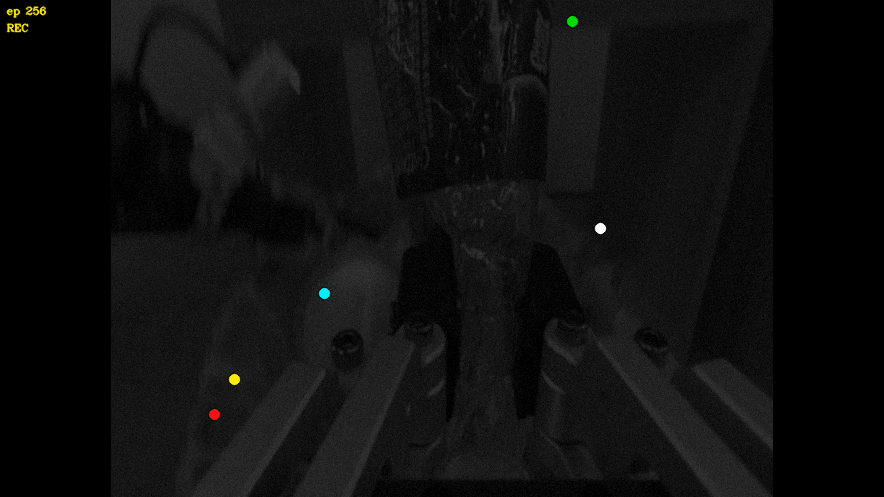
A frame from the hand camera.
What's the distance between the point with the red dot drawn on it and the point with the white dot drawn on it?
72.0cm
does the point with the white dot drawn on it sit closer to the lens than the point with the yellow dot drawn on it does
No
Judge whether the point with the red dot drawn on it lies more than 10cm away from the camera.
Yes
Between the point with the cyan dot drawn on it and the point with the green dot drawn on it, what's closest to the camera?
The point with the cyan dot drawn on it
